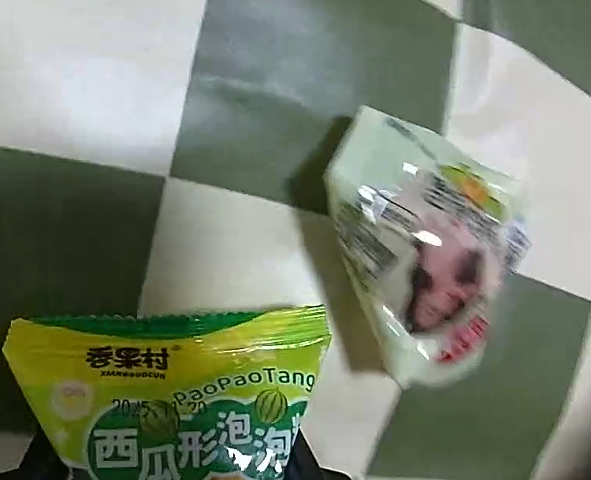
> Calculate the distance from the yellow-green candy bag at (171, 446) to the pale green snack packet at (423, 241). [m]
About 0.073 m.
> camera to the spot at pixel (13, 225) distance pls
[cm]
Depth: 9.7 cm.
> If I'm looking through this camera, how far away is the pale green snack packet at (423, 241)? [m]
0.114 m, roughly.
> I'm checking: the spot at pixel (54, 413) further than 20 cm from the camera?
No.
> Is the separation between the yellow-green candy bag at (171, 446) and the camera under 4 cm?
No.
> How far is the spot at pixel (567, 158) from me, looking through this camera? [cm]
It's roughly 15.3 cm from the lens.
